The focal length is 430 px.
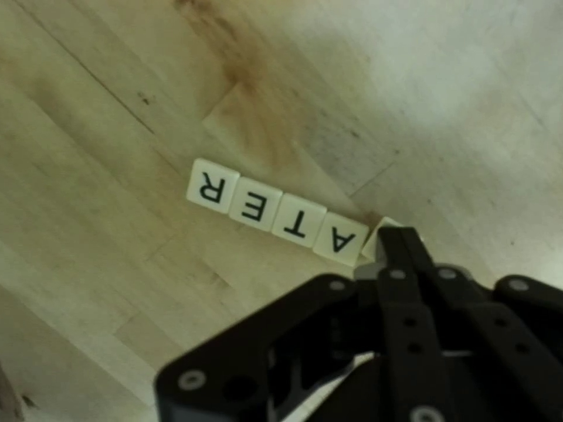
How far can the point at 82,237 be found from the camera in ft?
0.674

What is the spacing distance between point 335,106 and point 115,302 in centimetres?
14.3

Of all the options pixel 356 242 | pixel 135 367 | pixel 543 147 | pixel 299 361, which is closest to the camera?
pixel 299 361

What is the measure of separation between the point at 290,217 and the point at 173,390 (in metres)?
0.099

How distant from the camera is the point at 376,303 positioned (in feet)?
0.372

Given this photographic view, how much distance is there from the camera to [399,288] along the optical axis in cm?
11.7

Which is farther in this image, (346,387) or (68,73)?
(68,73)

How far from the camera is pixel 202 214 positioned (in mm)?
187

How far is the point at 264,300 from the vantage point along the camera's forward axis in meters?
0.198

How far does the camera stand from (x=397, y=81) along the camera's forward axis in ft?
0.490

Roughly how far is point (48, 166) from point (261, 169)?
0.094 m

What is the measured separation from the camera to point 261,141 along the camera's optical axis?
6.66 inches

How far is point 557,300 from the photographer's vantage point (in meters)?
0.107

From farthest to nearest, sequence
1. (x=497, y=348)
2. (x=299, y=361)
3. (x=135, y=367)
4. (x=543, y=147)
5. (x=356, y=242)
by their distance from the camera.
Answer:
(x=135, y=367) → (x=356, y=242) → (x=543, y=147) → (x=299, y=361) → (x=497, y=348)

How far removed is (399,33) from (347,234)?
0.077 m

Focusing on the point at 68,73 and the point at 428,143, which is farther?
the point at 68,73

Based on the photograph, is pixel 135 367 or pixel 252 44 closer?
pixel 252 44

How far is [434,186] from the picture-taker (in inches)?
6.33

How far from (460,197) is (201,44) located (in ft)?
0.367

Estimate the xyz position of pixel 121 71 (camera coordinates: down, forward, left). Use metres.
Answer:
(-0.053, 0.170, 0.061)

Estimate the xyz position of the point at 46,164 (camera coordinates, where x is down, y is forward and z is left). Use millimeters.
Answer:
(-20, 194, 100)

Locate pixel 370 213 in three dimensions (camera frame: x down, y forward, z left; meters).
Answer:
(0.001, 0.171, -0.036)
